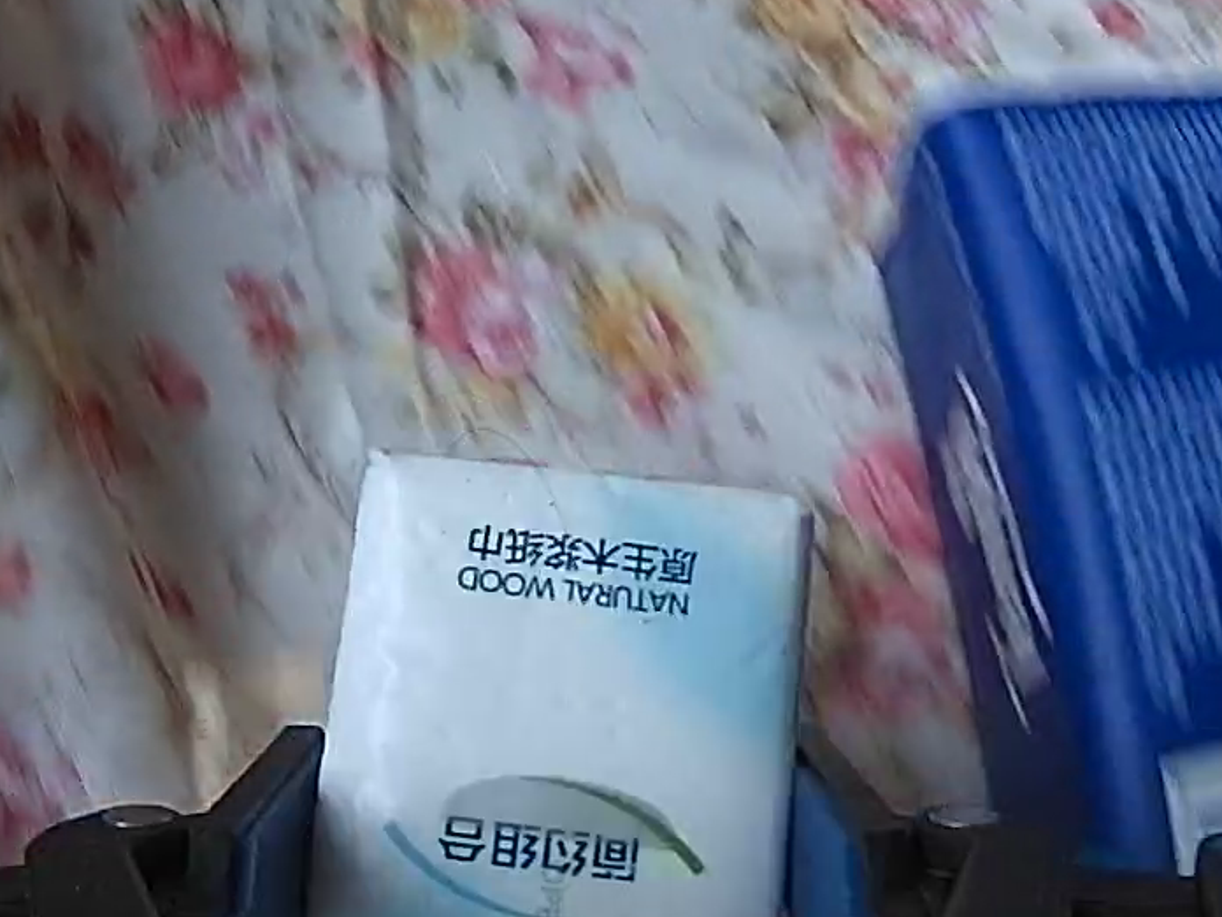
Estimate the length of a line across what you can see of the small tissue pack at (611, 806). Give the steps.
Physical size: about 4.5 cm
Edge pixels: (321, 777), (789, 825)
Size in the image = sqrt((789 - 321)^2 + (825 - 777)^2) = 470 px
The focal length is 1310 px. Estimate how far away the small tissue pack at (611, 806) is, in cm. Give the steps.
Distance = focal length * physical size / size in the image = 1310 * 4.5 / 470 = 12.5 cm
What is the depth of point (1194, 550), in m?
0.164
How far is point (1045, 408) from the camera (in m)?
0.175
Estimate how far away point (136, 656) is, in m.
0.187
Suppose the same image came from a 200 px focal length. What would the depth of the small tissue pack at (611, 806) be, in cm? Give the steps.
Distance = focal length * physical size / size in the image = 200 * 4.5 / 470 = 1.9 cm
